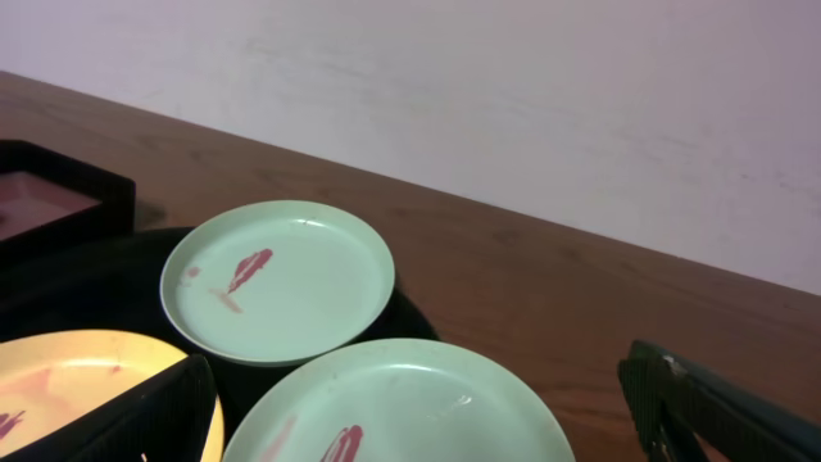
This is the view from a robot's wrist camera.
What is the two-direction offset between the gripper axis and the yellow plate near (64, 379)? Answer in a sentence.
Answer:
The in-plane displacement from the gripper axis to the yellow plate near (64, 379) amounts to 211 millimeters to the left and 118 millimeters down.
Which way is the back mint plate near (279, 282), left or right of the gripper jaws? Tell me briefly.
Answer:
Left, as far as I can tell.
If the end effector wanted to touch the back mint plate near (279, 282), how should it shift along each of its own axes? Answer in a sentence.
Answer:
In the end effector's own frame, reaching the back mint plate near (279, 282) takes a move of 109 millimeters to the left, 116 millimeters down and 228 millimeters forward.
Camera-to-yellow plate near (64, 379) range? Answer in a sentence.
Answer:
The camera is 253 millimeters from the yellow plate near (64, 379).
